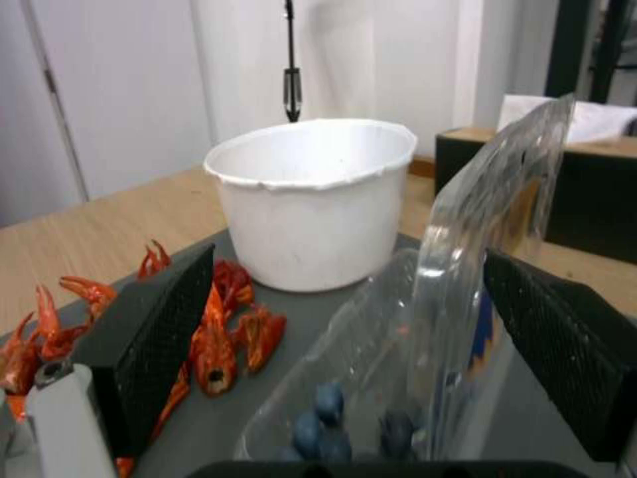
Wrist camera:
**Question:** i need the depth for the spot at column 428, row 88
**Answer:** 22 inches

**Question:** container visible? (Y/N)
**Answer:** Y

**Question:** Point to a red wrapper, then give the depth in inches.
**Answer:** No red wrapper in view, so I can't say.

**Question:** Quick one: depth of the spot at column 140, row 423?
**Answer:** 3 inches

